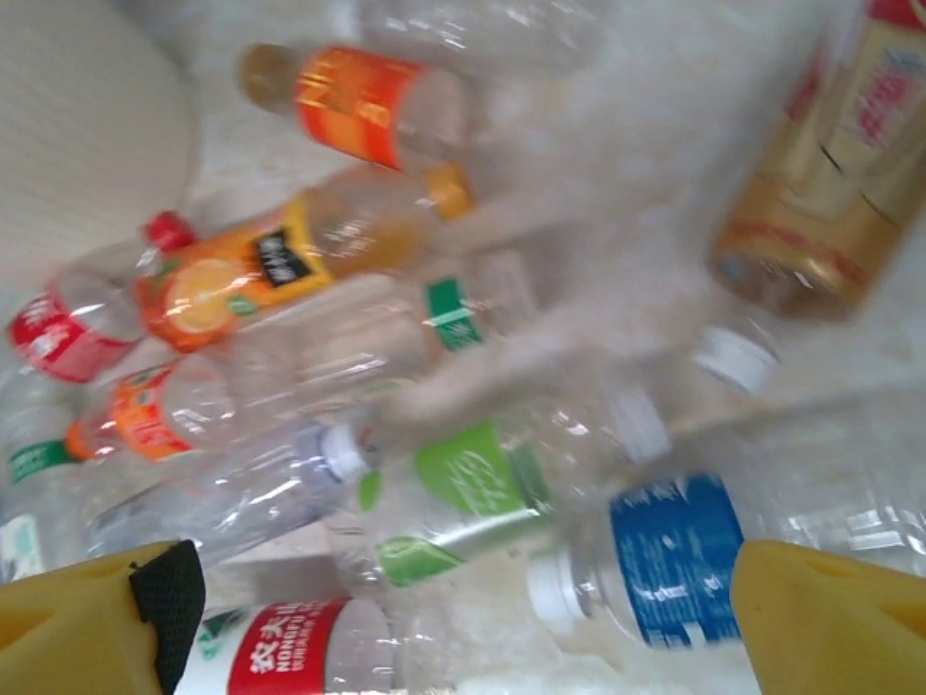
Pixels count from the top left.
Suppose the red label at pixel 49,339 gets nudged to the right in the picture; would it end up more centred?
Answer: yes
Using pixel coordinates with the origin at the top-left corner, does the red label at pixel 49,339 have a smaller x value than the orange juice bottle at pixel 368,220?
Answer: yes
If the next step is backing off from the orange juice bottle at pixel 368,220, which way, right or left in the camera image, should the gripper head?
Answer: right
